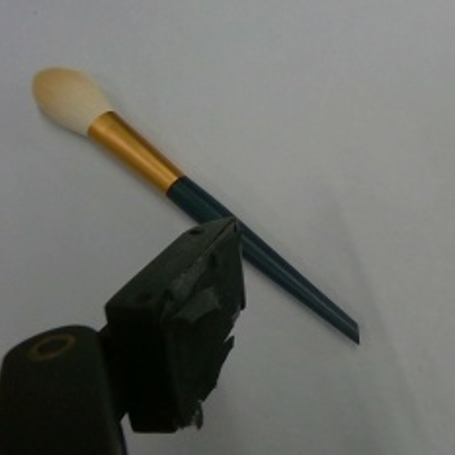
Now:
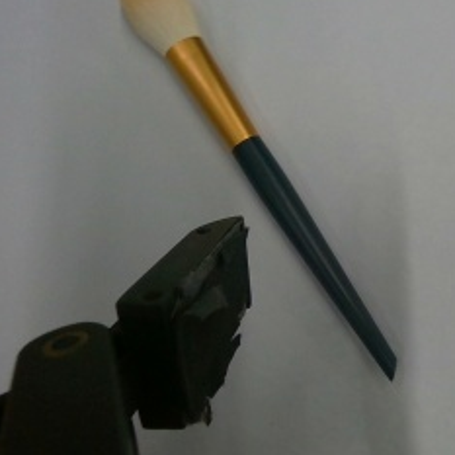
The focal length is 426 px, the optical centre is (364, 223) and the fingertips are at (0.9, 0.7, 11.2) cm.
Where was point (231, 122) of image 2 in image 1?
[158, 170]
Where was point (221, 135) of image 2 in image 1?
[152, 183]
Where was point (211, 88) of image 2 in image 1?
[135, 149]
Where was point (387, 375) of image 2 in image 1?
[355, 341]
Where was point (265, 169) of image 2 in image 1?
[200, 202]
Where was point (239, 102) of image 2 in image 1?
[162, 154]
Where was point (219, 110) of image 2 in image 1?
[146, 164]
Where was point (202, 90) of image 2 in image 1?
[126, 153]
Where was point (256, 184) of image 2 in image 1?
[195, 215]
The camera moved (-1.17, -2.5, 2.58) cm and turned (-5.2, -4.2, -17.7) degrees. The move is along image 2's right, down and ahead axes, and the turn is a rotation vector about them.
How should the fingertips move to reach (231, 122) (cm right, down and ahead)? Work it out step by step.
Match in image 1: (158, 170)
Lens distortion: small
Corrected for the turn = (158, 170) rotated by (5.2, 4.2, 17.7) degrees = (222, 78)
Parallax in y = 78 − 122 = -44 px
Pixels from centre = 78 − 223 = -145 px
Depth = (focal length × move down − pixels from centre × move ahead) / parallax = (426 × (-2.5) − (-145) × 2.58) / (-44) = (-1065 − (-374.1)) / (-44) = -690.9 / (-44) = 15.7 cm
Right of the camera = (x − centre x) × depth / focal length = (231 − 364) × 15.7 / 426 = -4.9 cm
Down from the camera = (y − centre y) × depth / focal length = (122 − 223) × 15.7 / 426 = -3.7 cm
From the fingertips = (right, down, depth) − fingertips = (-4.9, -3.7, 15.7) − (0.9, 0.7, 11.2) = (-5.8, -4.4, 4.5) cm
If I closed now, would that point be between the fingertips? no
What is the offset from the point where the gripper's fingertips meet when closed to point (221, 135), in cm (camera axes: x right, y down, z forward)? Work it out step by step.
Match in image 1: (152, 183)
Lens distortion: small
Corrected for the turn = (152, 183) rotated by (5.2, 4.2, 17.7) degrees = (213, 89)
Parallax in y = 89 − 135 = -46 px
Pixels from centre = 89 − 223 = -134 px
Depth = (focal length × move down − pixels from centre × move ahead) / parallax = (426 × (-2.5) − (-134) × 2.58) / (-46) = (-1065 − (-345.72)) / (-46) = -719.28 / (-46) = 15.6 cm
Right of the camera = (x − centre x) × depth / focal length = (221 − 364) × 15.6 / 426 = -5.2 cm
Down from the camera = (y − centre y) × depth / focal length = (135 − 223) × 15.6 / 426 = -3.2 cm
From the fingertips = (right, down, depth) − fingertips = (-5.2, -3.2, 15.6) − (0.9, 0.7, 11.2) = (-6.1, -3.9, 4.4) cm
If I closed now, would that point be between the fingertips? no
